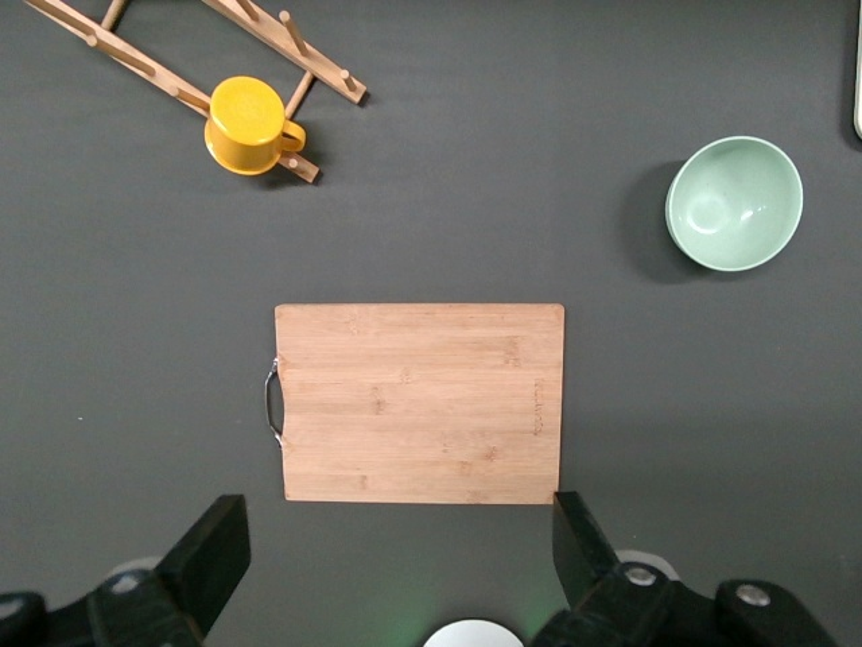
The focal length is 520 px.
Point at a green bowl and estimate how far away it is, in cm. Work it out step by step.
Position in the image: (734, 198)
Opposite edges: (686, 164), (786, 244)
Apparent size = sqrt((786 - 686)**2 + (244 - 164)**2) = 128 px
Actual size ~ 13.1 cm
Depth = focal length * actual size / apparent size = 520 * 13.1 / 128 = 53.2 cm
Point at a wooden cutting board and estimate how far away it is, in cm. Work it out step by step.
Position in the image: (420, 403)
Opposite edges: (284, 404), (560, 404)
Apparent size = 560 - 284 = 276 px
Actual size ~ 32.5 cm
Depth = focal length * actual size / apparent size = 520 * 32.5 / 276 = 61.2 cm
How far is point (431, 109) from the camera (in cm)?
57.7
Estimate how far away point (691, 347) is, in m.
0.602
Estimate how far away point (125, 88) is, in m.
0.584
